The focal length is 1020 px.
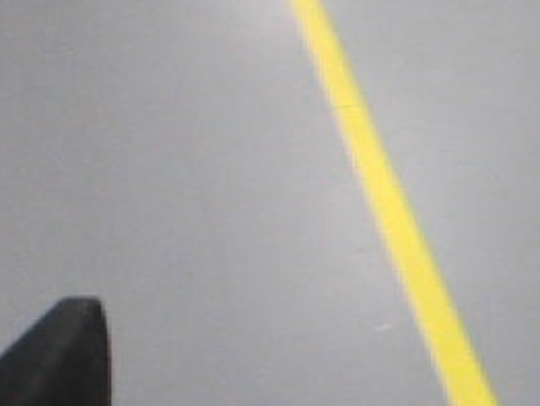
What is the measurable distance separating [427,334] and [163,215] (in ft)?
1.450

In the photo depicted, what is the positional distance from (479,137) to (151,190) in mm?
563

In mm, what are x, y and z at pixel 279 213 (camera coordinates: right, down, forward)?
(14, 15, 1576)

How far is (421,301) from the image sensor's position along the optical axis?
4.739 feet

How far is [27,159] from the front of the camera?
5.447 feet

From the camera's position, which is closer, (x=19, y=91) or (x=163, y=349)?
(x=163, y=349)

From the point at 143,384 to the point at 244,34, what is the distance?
827 millimetres

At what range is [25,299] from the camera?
1.444 metres

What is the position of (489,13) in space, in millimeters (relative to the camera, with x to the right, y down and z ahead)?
(445, -385, 2021)

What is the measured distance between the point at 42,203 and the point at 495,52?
0.894 meters

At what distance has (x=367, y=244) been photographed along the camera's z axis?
5.014ft

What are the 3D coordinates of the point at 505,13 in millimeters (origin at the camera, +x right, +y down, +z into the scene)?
(479, -385, 2023)

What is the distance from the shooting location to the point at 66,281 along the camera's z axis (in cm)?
146.8

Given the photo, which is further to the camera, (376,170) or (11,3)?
(11,3)

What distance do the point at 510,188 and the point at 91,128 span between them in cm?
69.9

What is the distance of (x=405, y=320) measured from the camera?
142.2 cm

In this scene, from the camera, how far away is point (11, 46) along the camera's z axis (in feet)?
6.230

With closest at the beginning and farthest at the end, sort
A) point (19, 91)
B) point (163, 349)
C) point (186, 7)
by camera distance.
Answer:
point (163, 349) → point (19, 91) → point (186, 7)

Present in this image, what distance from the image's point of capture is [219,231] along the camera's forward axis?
154.3 centimetres

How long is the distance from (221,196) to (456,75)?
54.0cm

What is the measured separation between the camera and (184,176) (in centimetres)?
163.5

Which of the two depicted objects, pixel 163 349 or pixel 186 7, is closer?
pixel 163 349

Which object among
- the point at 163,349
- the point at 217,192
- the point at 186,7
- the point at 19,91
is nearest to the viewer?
the point at 163,349
